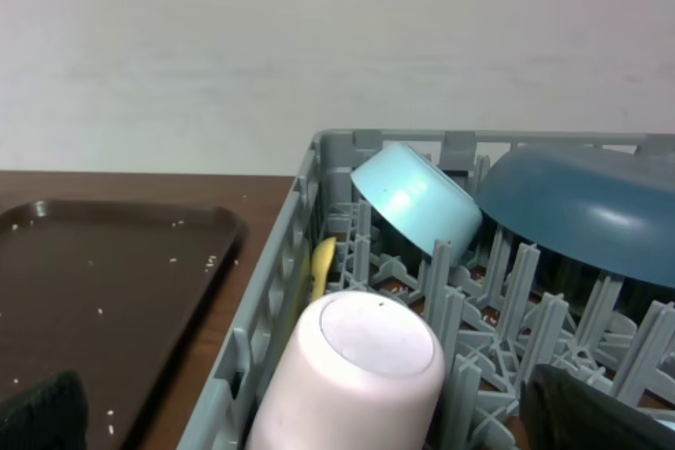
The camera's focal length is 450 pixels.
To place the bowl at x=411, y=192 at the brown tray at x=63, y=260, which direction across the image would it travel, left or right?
Left.
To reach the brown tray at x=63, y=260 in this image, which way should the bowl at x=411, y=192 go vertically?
Down.
